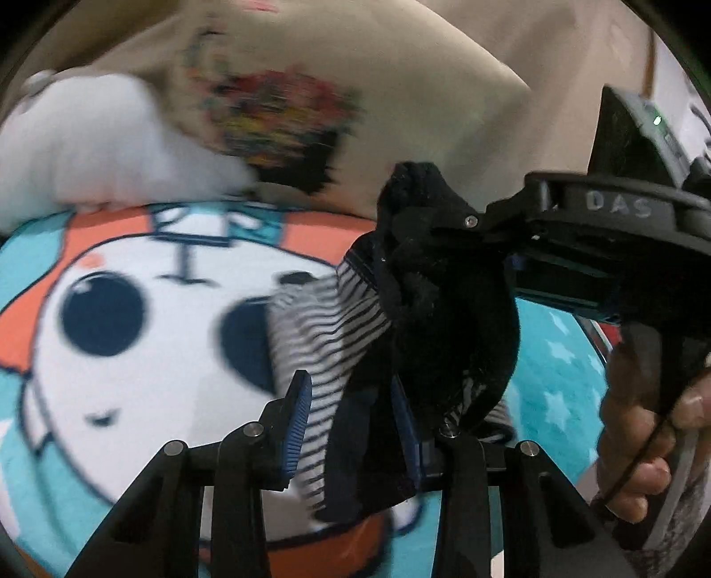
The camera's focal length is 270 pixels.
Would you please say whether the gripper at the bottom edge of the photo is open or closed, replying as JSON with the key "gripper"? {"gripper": "open"}
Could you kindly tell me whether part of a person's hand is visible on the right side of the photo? Yes, part of a person's hand is visible on the right side.
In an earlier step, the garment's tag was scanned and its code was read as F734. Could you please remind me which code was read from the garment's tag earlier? The code read from the garment's tag was F734.
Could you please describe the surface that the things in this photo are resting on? They are resting on a soft, colourful fabric with a large cartoon face printed on it.
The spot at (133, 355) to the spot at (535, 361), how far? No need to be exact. 15 inches
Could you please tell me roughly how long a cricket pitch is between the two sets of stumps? A cricket pitch is about 20 metres long, or 22 yards, between the two sets of stumps.
